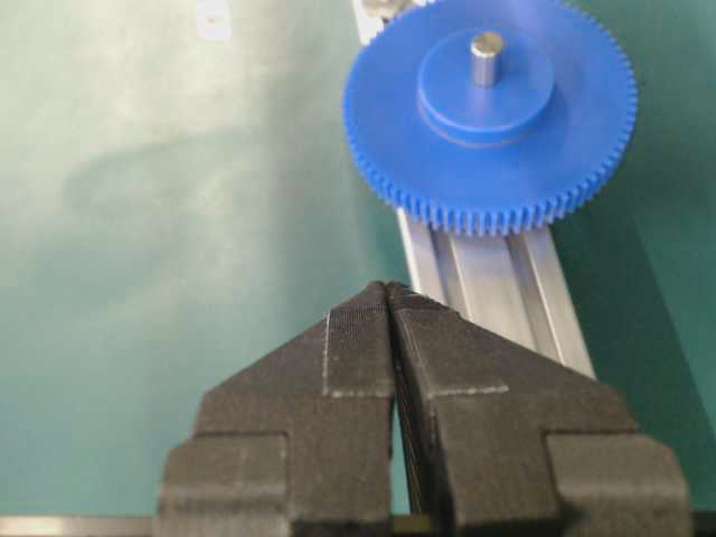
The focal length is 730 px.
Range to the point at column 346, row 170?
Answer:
around 15.3 in
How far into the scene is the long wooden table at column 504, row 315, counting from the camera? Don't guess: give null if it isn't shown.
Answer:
null
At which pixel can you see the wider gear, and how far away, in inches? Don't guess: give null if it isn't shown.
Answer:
column 492, row 112, 11.5 in
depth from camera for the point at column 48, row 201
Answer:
around 15.9 in
